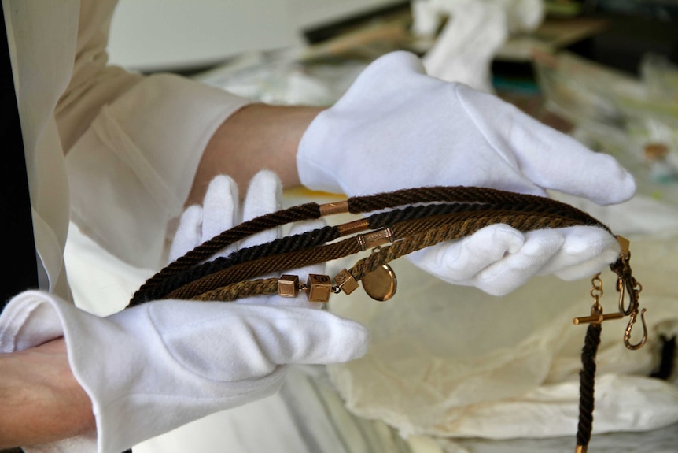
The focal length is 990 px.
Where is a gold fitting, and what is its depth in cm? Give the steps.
Position in the image: (597, 318)
Endpoints: (572, 321), (623, 314)
Apparent size = √((623 - 572)² + (321 - 314)²) = 51 px
Physical size ≈ 2.9 cm
Distance = focal length × physical size / apparent size = 990 × 2.9 / 51 = 56.3 cm
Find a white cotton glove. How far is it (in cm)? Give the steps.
Position in the image: (462, 153)
Endpoints: (330, 108), (616, 243)
Apparent size = √((616 - 330)² + (243 - 108)²) = 316 px
Physical size ≈ 18.2 cm
Distance = focal length × physical size / apparent size = 990 × 18.2 / 316 = 57.0 cm
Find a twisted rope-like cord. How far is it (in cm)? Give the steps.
Position in the image: (354, 206)
Endpoints: (134, 296), (586, 213)
Apparent size = √((586 - 134)² + (296 - 213)²) = 460 px
Physical size ≈ 24.7 cm
Distance = focal length × physical size / apparent size = 990 × 24.7 / 460 = 53.2 cm
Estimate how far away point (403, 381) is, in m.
0.643
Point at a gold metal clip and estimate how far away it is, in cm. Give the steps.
Position in the image: (631, 327)
Endpoints: (631, 350), (643, 308)
Apparent size = √((643 - 631)² + (350 - 308)²) = 44 px
Physical size ≈ 2.4 cm
Distance = focal length × physical size / apparent size = 990 × 2.4 / 44 = 54.0 cm
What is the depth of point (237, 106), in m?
0.664
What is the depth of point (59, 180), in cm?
54.4
